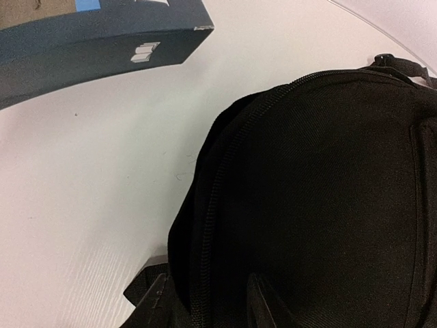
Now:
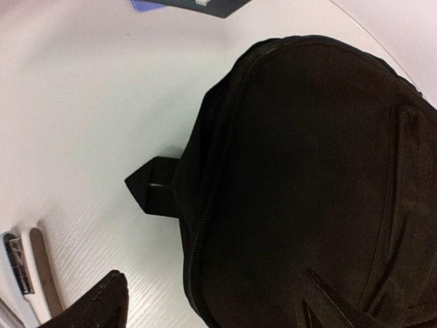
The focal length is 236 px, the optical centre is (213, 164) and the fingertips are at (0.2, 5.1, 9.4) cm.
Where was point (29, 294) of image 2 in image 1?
out of view
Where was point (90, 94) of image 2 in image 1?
[56, 201]
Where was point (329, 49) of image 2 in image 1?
[327, 90]
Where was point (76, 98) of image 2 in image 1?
[44, 210]
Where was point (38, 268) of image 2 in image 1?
out of view
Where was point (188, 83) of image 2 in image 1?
[156, 158]
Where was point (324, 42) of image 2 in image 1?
[320, 83]
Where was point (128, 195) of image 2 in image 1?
[131, 306]
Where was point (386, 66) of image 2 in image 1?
[397, 75]
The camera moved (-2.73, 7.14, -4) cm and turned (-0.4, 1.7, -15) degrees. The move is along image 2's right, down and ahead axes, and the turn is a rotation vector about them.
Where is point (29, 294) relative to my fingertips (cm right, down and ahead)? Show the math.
Match in image 1: out of view, so can't triangulate
Depth ≈ 14.5 cm
Right of the camera ≈ -16.8 cm
Down from the camera ≈ 11.8 cm
Offset = (right, down, depth) − fingertips = (-16.8, 11.8, 14.5) − (0.2, 5.1, 9.4) = (-17.0, 6.7, 5.1) cm
Is that point where the fingertips would close? no
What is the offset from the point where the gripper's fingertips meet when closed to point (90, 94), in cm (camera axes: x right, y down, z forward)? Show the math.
Match in image 1: (56, 201)
Lens distortion: too large to triangulate
Depth ≈ 22.8 cm
Right of the camera ≈ -13.6 cm
Down from the camera ≈ -7.7 cm
Offset = (right, down, depth) − fingertips = (-13.6, -7.7, 22.8) − (0.2, 5.1, 9.4) = (-13.8, -12.8, 13.4) cm
Is that point where the fingertips would close? no
